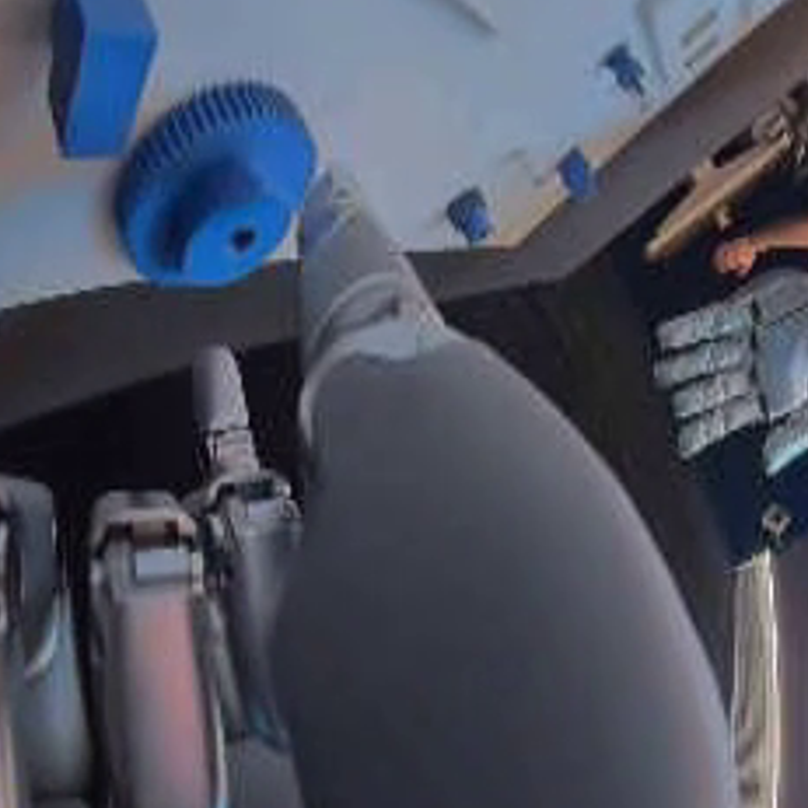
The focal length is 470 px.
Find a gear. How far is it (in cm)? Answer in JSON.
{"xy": [218, 180], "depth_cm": 11.2}
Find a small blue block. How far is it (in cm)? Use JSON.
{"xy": [99, 50], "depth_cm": 5.4}
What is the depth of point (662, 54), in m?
0.185
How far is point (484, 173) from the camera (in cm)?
23.5
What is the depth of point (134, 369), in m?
0.223
